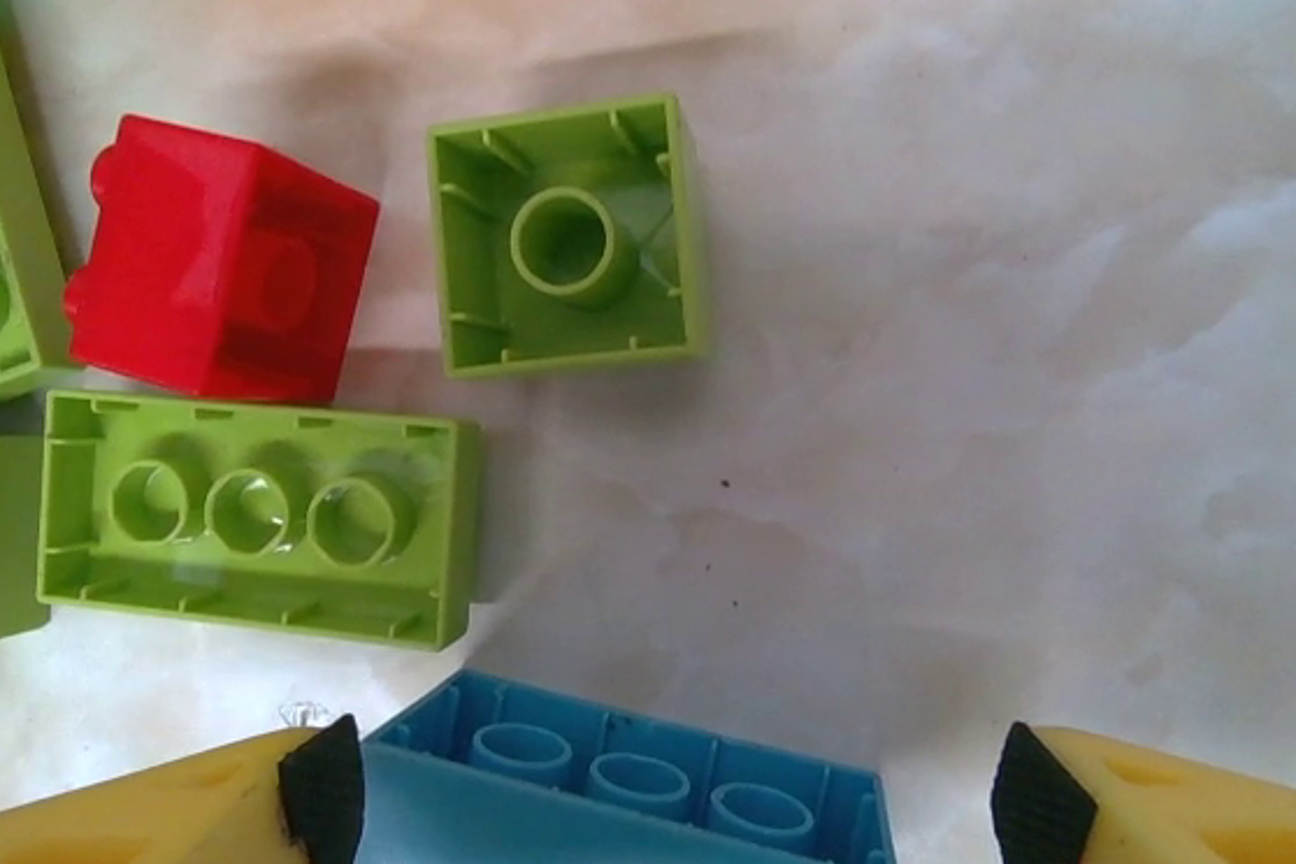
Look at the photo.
Let's figure out how wide the red lego at (217,284) is.
About 3.5 centimetres.
Give the 3D distance separating the red lego at (217,284) and the green lego at (268,516).
About 3.9 centimetres.
hey which is further back, the red lego at (217,284) or the green lego at (268,516)
The green lego.
